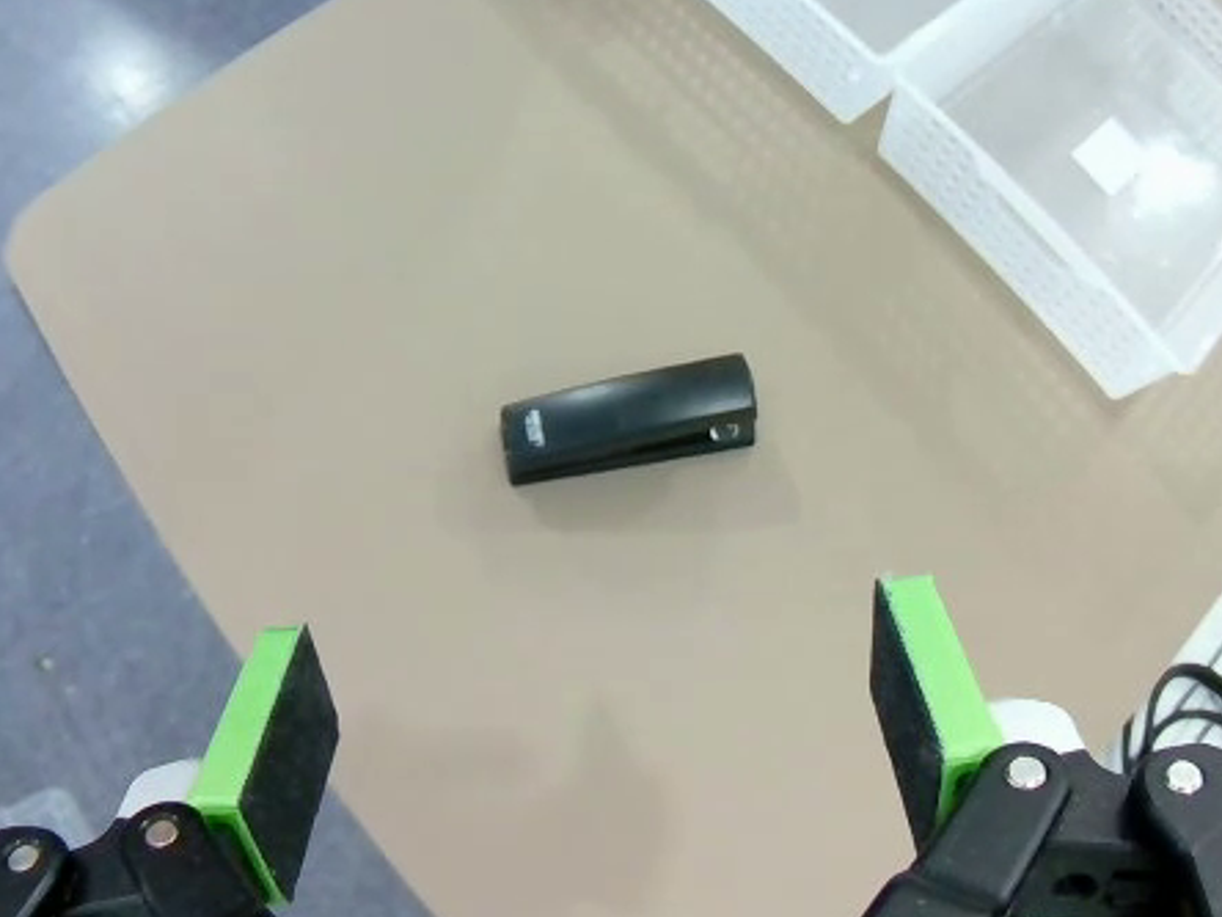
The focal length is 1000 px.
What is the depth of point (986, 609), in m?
0.439
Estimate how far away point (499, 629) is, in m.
0.444
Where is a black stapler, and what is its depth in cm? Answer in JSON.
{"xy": [628, 419], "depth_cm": 43.4}
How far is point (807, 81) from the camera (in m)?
0.541
